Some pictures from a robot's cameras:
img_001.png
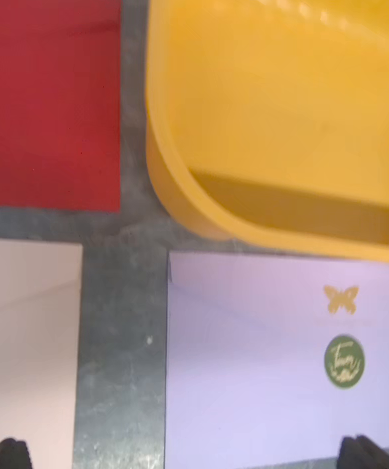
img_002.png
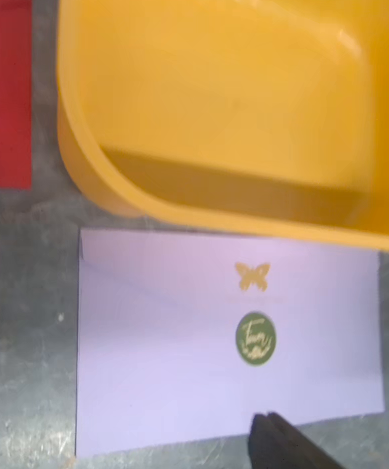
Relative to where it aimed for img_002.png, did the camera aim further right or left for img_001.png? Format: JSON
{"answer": "left"}

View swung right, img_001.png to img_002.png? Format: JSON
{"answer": "yes"}

